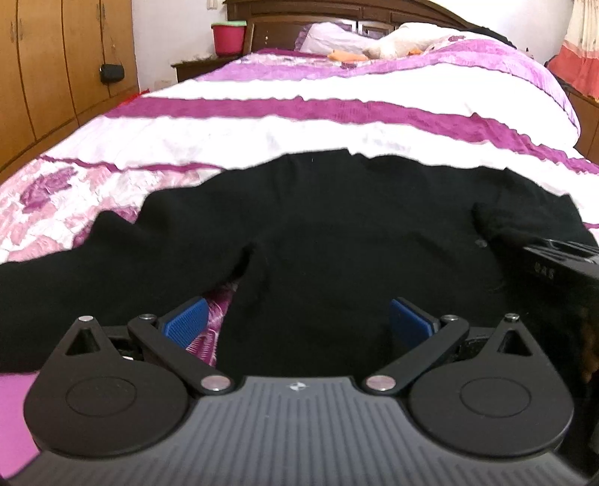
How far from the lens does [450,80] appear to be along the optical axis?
64.3 centimetres

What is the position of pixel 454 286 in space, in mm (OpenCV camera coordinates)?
(117, 39, 186)

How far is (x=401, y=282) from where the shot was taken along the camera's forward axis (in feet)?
0.620

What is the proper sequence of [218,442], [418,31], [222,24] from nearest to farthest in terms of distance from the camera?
[218,442] < [418,31] < [222,24]

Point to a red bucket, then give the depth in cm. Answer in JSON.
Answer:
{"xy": [228, 37], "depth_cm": 155.9}

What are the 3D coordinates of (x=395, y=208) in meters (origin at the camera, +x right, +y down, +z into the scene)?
(0.092, -0.025, 0.259)

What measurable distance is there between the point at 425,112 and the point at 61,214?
71.7 centimetres

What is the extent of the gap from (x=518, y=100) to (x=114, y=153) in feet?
3.468

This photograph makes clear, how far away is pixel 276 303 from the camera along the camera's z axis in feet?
0.570

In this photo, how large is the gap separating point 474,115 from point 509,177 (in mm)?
346

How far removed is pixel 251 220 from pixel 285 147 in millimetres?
172

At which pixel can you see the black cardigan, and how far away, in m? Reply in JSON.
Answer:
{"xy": [337, 239], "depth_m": 0.219}

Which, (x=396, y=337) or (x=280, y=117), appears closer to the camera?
(x=396, y=337)

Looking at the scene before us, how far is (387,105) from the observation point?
0.571 metres

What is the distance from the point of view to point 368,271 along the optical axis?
0.196 m

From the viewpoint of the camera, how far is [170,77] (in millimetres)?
1981

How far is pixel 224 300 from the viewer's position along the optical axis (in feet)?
0.564

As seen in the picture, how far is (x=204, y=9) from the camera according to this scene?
5.193 ft

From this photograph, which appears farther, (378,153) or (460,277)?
(378,153)
